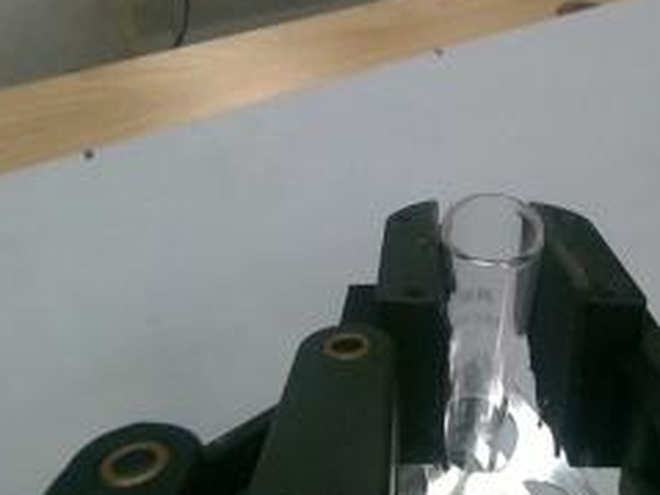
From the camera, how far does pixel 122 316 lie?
240mm

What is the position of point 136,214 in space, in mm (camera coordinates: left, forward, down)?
(83, 276, -15)

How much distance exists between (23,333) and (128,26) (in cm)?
145.0

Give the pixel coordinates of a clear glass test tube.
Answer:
(492,300)

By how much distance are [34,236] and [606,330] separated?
25.2cm

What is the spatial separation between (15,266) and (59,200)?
0.038m

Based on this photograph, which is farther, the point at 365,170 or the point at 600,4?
the point at 600,4

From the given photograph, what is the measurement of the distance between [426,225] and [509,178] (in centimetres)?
20.2

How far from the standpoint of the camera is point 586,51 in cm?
35.5

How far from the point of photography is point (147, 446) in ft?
0.212

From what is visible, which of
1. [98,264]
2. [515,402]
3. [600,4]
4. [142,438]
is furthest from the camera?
[600,4]

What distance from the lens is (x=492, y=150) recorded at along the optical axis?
0.972 ft

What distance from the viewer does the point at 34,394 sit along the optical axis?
0.725 ft

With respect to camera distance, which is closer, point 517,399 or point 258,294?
point 517,399

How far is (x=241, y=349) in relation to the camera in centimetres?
22.8

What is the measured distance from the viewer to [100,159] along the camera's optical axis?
302mm

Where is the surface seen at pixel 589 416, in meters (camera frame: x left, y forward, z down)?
(-0.035, 0.077, 0.023)

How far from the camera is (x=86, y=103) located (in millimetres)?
363
